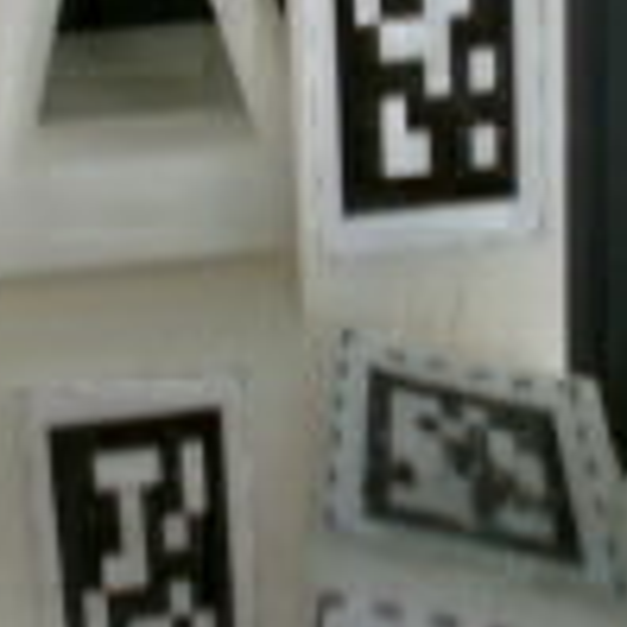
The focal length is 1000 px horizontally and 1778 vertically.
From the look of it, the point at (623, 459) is 8.8 in from the camera.
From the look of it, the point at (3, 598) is 5.0 in from the camera.
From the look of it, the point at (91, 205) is 5.1 in from the camera.
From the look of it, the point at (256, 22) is 4.8 in from the camera.
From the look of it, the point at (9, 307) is 5.1 in from the camera.
